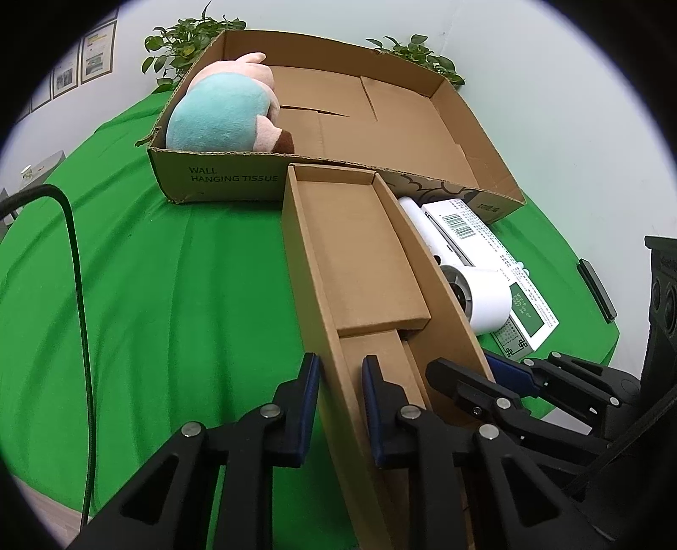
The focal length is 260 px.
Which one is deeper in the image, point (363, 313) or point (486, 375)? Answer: point (363, 313)
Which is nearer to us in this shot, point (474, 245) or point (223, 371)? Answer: point (223, 371)
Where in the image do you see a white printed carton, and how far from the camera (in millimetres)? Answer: (487, 254), 231 mm
